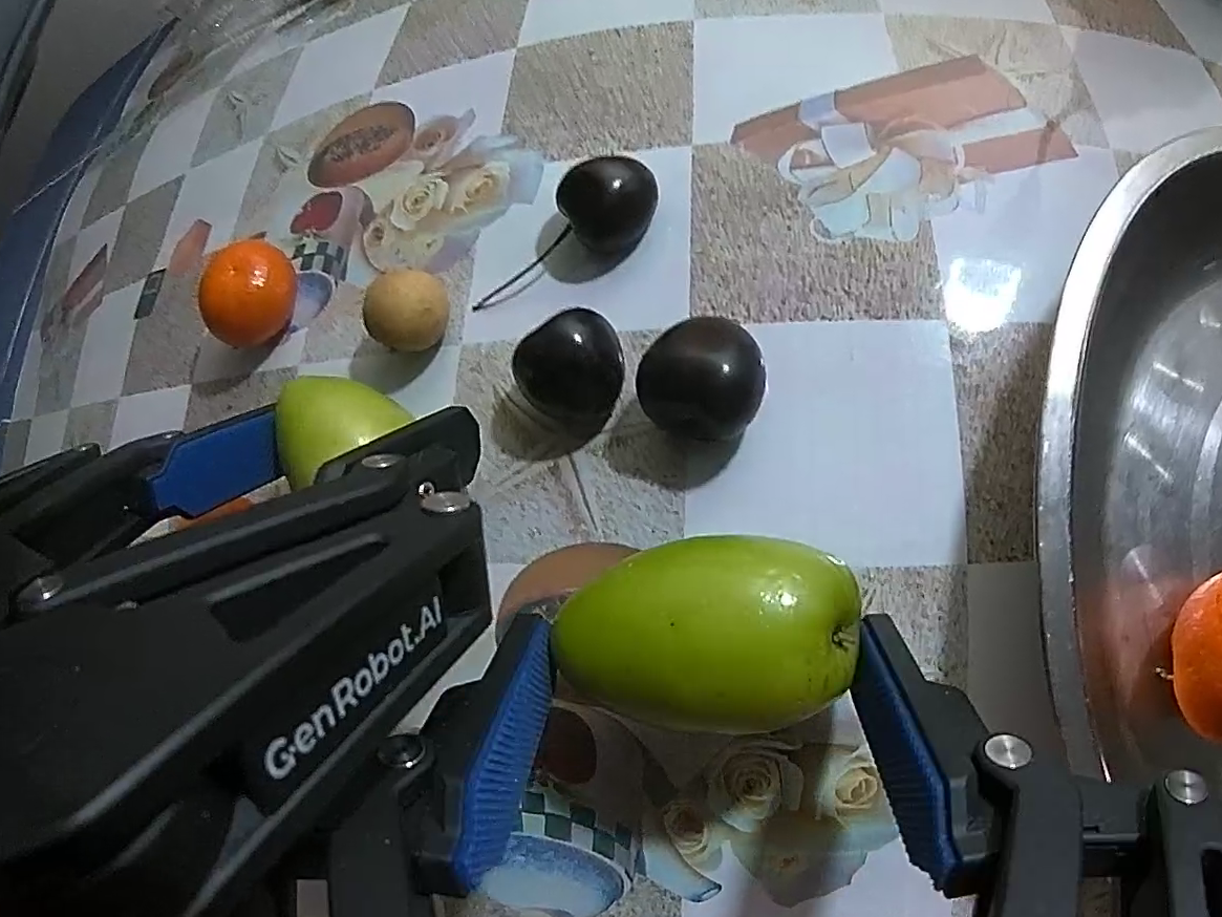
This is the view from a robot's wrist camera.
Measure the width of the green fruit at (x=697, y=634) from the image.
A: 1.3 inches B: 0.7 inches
A
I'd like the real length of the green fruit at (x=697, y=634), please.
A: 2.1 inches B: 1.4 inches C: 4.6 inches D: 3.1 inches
A
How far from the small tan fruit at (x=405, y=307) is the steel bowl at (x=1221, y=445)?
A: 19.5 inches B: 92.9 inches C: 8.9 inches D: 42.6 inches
C
